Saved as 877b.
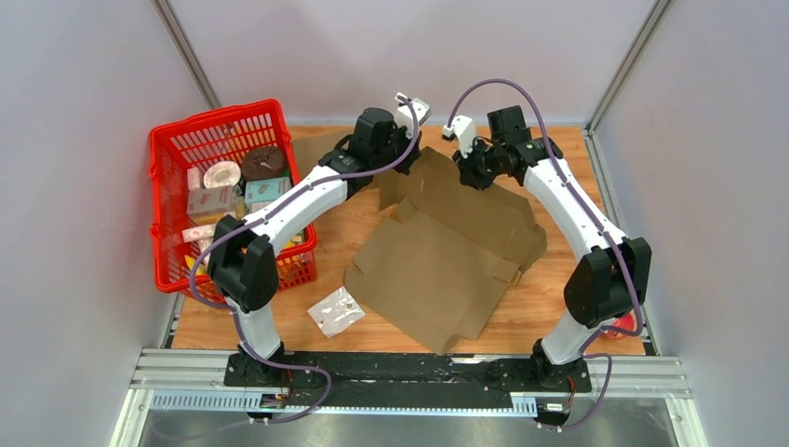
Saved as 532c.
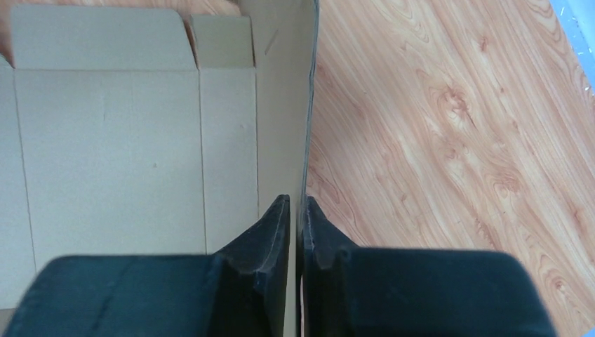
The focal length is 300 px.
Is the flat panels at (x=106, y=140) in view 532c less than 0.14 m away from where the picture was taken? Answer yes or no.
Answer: No.
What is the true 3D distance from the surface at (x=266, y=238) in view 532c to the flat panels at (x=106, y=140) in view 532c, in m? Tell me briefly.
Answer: approx 0.298 m
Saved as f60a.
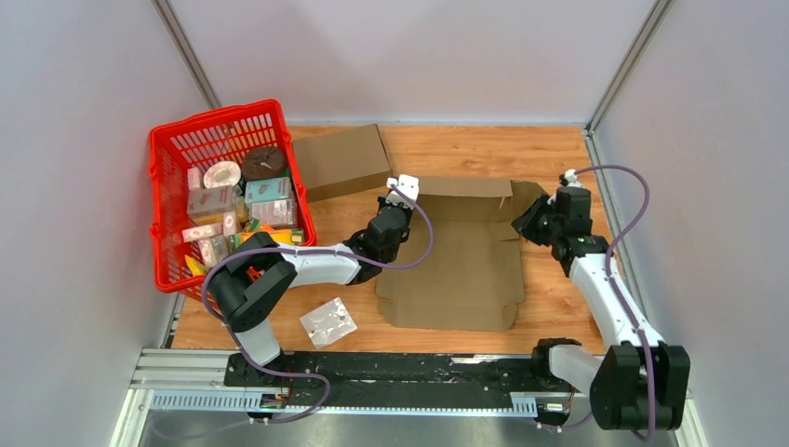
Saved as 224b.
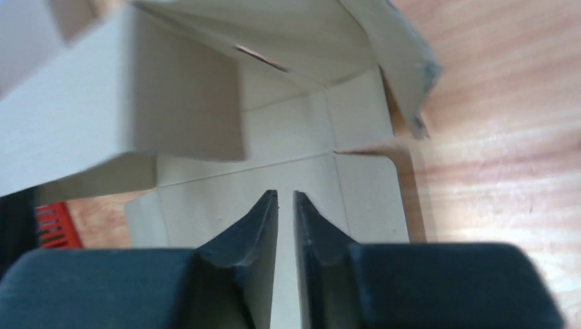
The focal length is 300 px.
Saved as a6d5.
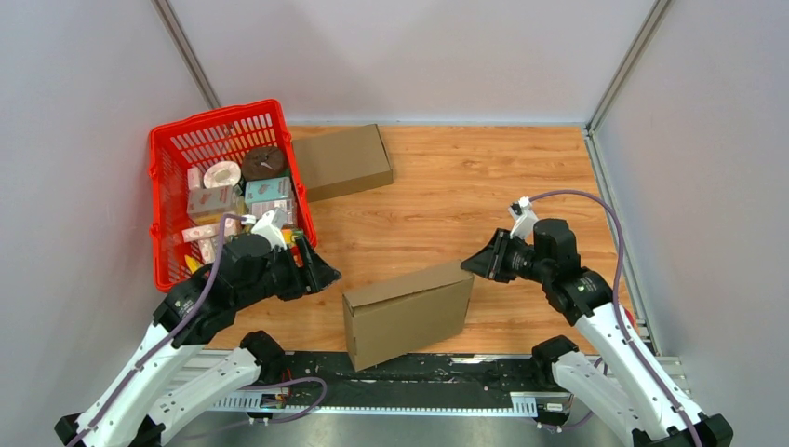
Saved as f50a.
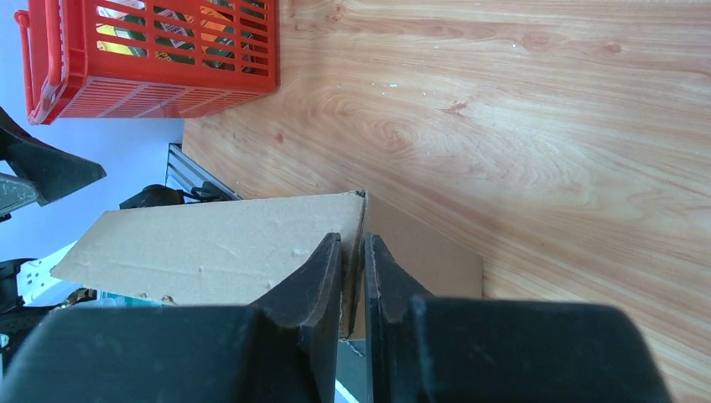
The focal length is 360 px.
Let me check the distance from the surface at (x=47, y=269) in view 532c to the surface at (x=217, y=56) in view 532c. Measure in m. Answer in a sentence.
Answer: I'd say 0.313 m.
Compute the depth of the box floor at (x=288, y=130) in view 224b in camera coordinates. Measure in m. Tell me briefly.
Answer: Maybe 0.288 m.
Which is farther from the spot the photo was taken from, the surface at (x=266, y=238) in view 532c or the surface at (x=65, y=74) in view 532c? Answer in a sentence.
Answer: The farther one is the surface at (x=65, y=74) in view 532c.
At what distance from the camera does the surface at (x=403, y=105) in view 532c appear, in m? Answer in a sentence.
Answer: It's 0.339 m away.
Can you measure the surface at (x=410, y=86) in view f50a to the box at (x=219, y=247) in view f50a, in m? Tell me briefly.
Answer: About 0.232 m.
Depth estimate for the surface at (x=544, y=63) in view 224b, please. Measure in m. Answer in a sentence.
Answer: The depth is 0.193 m.
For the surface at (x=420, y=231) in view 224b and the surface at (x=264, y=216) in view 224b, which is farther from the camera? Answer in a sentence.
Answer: The surface at (x=420, y=231) in view 224b is the farther one.
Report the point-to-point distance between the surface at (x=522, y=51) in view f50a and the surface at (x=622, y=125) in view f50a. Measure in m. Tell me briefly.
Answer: 0.086 m or so.
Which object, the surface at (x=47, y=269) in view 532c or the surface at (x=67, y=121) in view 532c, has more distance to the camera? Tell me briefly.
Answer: Looks like the surface at (x=67, y=121) in view 532c.
